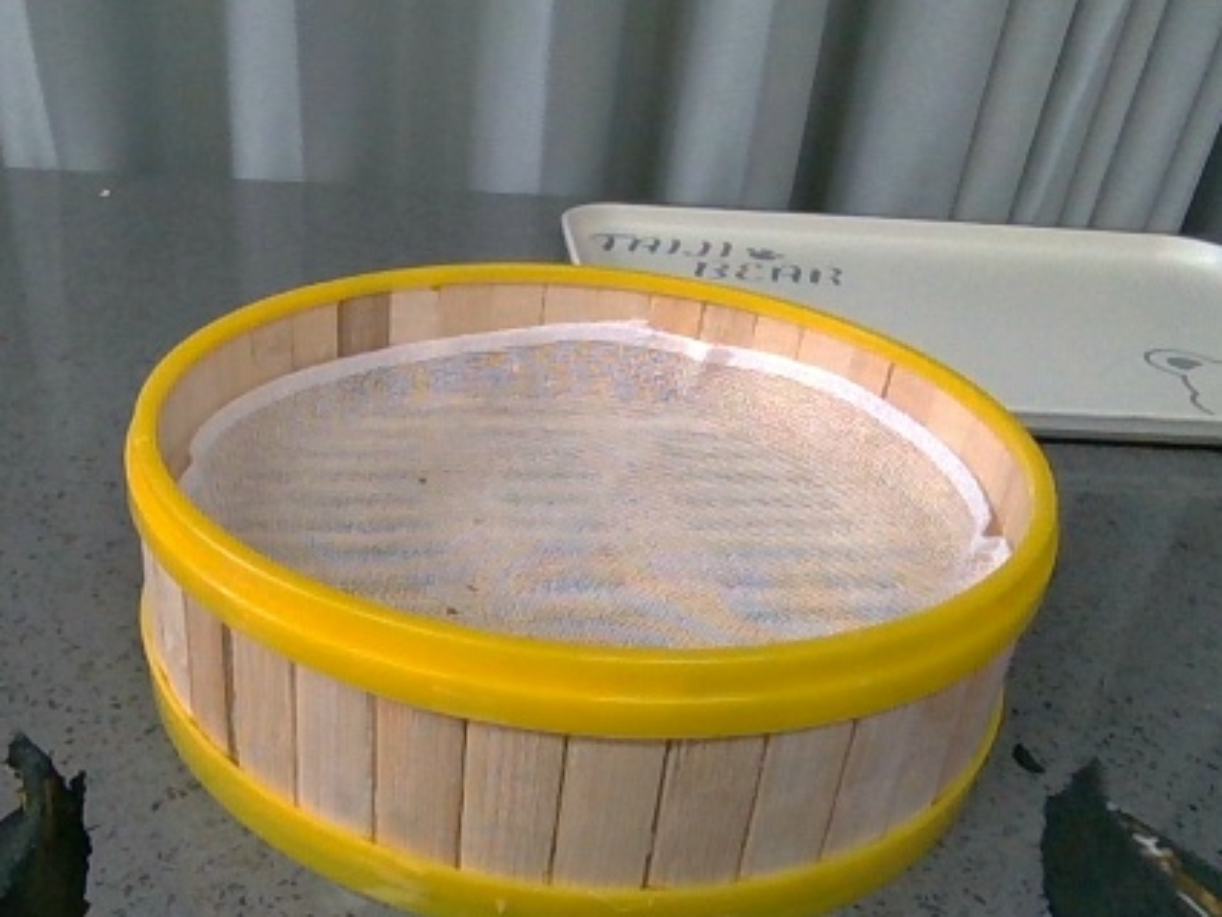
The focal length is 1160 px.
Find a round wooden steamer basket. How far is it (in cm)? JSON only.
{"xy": [540, 788], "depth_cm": 20.3}
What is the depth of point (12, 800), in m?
0.249
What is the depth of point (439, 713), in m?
0.199
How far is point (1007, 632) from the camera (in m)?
0.219
